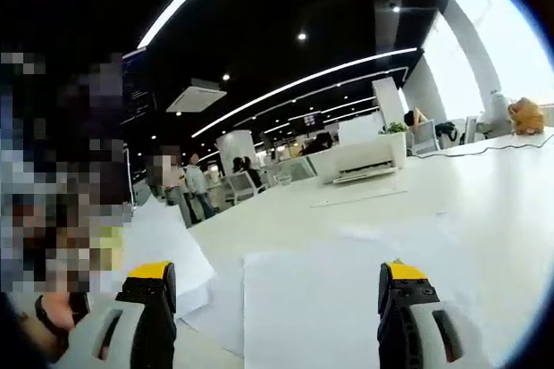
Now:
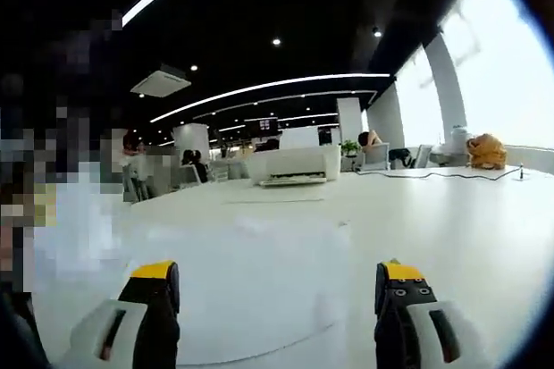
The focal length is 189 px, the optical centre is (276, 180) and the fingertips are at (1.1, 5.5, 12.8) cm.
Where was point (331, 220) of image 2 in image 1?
[425, 213]
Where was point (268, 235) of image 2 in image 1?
[372, 238]
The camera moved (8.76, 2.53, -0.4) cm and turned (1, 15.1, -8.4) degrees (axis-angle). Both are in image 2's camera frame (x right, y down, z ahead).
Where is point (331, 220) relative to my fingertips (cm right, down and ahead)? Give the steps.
In image 1: (425, 213)
Lens distortion: too large to triangulate
Depth by eye ~ 31.7 cm
Right of the camera ~ 9.7 cm
Down from the camera ~ 6.9 cm
Offset = (right, down, depth) - fingertips = (9.7, 6.9, 31.7) - (1.1, 5.5, 12.8) = (8.6, 1.4, 18.9) cm
Would closing now pinch that exact spot? no
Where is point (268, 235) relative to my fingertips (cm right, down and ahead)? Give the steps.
In image 1: (372, 238)
Lens distortion: too large to triangulate
Depth by eye ~ 28.1 cm
Right of the camera ~ -1.2 cm
Down from the camera ~ 8.4 cm
Offset = (right, down, depth) - fingertips = (-1.2, 8.4, 28.1) - (1.1, 5.5, 12.8) = (-2.3, 2.9, 15.3) cm
Would closing now pinch that exact spot? no
